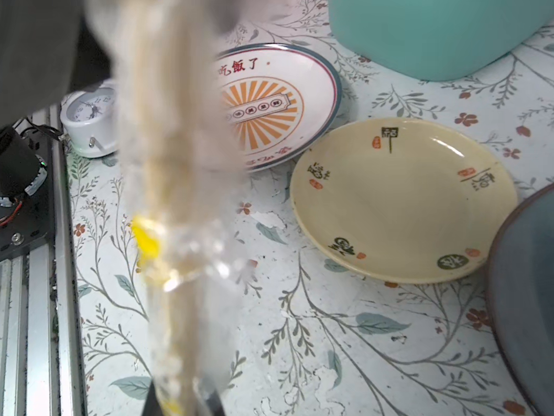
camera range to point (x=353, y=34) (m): 0.43
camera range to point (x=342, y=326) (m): 0.27
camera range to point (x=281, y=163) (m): 0.36
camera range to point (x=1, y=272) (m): 0.30
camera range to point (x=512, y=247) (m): 0.27
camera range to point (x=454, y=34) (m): 0.36
